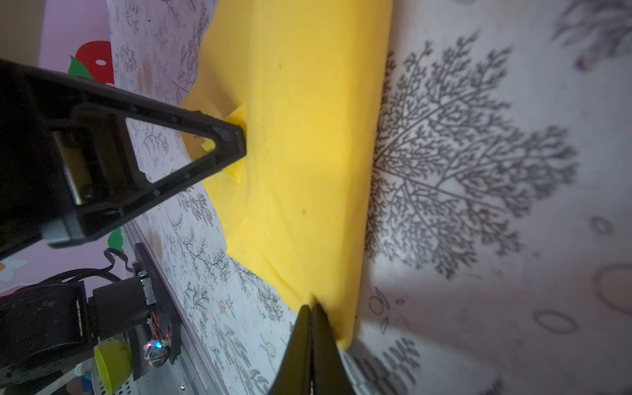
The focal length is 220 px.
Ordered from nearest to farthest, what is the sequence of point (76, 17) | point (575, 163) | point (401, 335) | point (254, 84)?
point (575, 163), point (401, 335), point (254, 84), point (76, 17)

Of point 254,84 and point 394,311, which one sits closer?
point 394,311

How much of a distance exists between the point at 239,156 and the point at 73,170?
0.066 metres

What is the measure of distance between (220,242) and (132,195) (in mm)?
73

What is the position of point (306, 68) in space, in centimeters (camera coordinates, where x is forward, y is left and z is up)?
(7.6, 0.2, 4.0)

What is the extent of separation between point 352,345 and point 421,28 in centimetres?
10.5

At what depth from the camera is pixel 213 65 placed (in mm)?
134

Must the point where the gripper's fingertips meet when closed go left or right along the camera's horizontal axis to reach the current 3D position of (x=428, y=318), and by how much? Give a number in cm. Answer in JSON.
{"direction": "right", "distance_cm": 3.7}

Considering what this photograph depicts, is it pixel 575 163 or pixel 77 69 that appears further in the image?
pixel 77 69

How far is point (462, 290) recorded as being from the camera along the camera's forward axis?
0.061 metres

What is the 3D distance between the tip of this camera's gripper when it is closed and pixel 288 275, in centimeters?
2.0

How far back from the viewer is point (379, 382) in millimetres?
83

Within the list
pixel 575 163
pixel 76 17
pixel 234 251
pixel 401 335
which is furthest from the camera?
pixel 76 17

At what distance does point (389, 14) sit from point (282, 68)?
4.0 cm

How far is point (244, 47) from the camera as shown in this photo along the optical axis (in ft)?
0.363

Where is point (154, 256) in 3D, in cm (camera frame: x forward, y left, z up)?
(33.0, 23.5, -8.9)

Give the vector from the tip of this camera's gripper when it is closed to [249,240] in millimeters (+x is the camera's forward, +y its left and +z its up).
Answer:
(33, 35, 25)

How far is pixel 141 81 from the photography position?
273 millimetres

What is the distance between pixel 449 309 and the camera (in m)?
0.064

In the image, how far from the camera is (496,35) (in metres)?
0.051

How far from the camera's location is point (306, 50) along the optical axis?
7.5cm

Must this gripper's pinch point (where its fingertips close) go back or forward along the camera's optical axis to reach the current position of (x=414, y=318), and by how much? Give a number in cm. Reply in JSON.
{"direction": "back", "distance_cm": 2.3}

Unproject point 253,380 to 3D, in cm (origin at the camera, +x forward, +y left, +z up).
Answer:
(15.3, 4.1, -12.2)

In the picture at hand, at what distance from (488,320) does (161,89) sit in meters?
0.286

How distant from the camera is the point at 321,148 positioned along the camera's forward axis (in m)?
0.078

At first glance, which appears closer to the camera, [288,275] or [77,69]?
[288,275]

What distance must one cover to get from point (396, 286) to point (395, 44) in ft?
0.233
